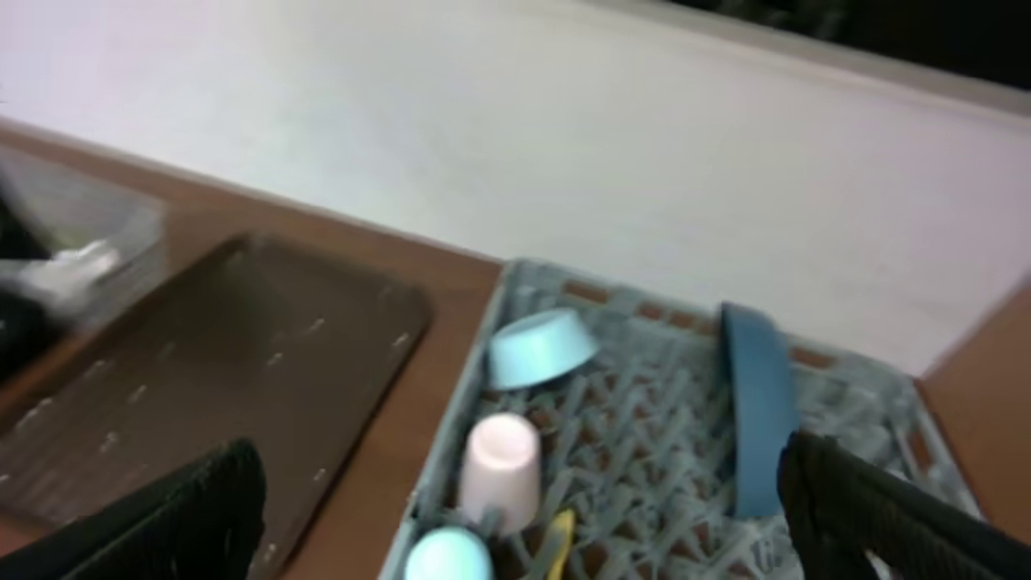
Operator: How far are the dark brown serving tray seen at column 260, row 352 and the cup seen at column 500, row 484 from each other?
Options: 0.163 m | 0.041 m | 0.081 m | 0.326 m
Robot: 0.326 m
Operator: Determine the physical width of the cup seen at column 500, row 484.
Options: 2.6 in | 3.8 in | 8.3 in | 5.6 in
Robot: 2.6 in
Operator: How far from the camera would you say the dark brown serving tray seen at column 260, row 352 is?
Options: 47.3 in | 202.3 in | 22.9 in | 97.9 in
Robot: 22.9 in
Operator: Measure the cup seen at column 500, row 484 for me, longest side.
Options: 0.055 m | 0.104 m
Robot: 0.104 m
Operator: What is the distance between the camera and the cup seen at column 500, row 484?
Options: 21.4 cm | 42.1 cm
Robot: 42.1 cm
